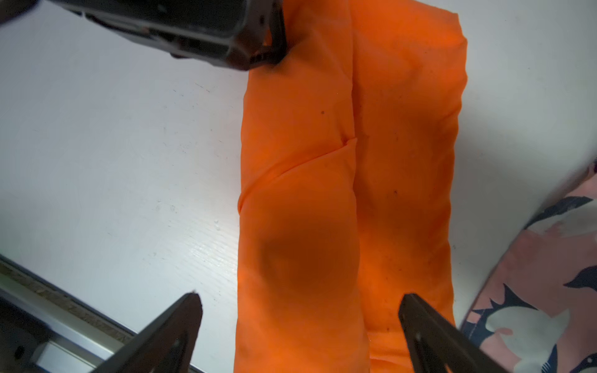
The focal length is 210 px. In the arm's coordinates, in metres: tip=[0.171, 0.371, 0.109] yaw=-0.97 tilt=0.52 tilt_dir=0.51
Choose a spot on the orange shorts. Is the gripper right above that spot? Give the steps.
Orange shorts: pixel (348, 161)
Going straight down, the gripper lands at: (297, 274)
Gap right in the picture ≈ 0.037 m
Gap up in the picture ≈ 0.069 m
Picture right, in the arm's axes = (cos(yaw), sin(yaw)) = (cos(-0.97), sin(-0.97)) = (0.565, -0.825)
Picture up, in the arm's axes = (-sin(yaw), cos(yaw)) = (0.825, 0.565)
Move = gap right × picture right + gap up × picture up = 0.037 × (0.565, -0.825) + 0.069 × (0.825, 0.565) = (0.078, 0.008) m
Goal = tip + move = (0.171, 0.371) + (0.078, 0.008) = (0.249, 0.379) m
Distance to move = √(0.078² + 0.008²) = 0.078 m
Lined up (within 0.02 m)? 0.078 ≥ 0.02, so no
